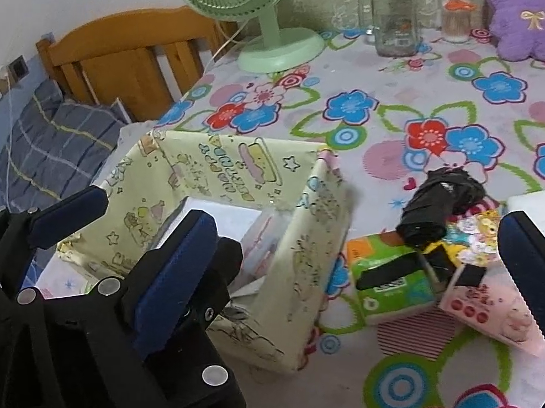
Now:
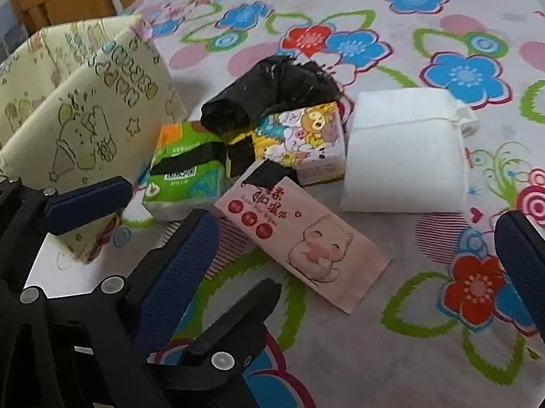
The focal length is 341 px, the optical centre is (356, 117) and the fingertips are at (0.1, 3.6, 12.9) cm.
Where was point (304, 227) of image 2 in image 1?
[506, 308]
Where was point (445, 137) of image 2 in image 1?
out of view
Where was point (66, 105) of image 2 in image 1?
[297, 252]
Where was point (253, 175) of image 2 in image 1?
[461, 278]
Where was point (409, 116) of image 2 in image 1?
out of view
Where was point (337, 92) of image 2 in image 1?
[483, 193]
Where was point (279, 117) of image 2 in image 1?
[458, 226]
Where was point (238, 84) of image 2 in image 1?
[429, 205]
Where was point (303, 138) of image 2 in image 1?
[484, 241]
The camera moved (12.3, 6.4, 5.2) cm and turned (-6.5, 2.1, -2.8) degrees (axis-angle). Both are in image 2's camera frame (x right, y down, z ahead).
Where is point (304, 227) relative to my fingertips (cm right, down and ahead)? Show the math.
In image 1: (506, 308)
Lens distortion: too large to triangulate
Depth by eye ~ 17.0 cm
Right of the camera ~ -2.7 cm
Down from the camera ~ 5.8 cm
From the fingertips = (right, down, depth) - fingertips = (-2.7, 5.8, 17.0) - (0.1, 3.6, 12.9) = (-2.8, 2.2, 4.1) cm
Between the fingers? no
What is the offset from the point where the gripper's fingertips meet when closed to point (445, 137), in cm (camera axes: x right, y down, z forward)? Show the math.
In image 1: out of view, so can't triangulate
Depth by eye ~ 19.9 cm
Right of the camera = (x - centre x) * depth / focal length = (445 - 356) * 19.9 / 341 = 5.2 cm
Down from the camera = (y - centre y) * depth / focal length = (137 - 117) * 19.9 / 341 = 1.2 cm
From the fingertips = (right, down, depth) - fingertips = (5.2, 1.2, 19.9) - (0.1, 3.6, 12.9) = (5.1, -2.4, 7.0) cm
Between the fingers? no
